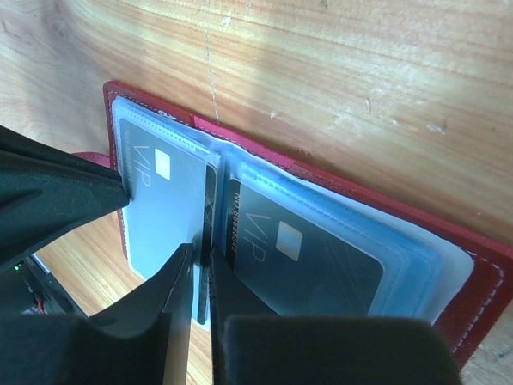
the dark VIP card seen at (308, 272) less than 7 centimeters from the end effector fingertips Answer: Yes.
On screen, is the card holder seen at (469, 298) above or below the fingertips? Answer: Below.
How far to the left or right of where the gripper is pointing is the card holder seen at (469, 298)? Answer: Right 65 millimeters.
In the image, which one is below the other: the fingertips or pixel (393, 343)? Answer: Pixel (393, 343).
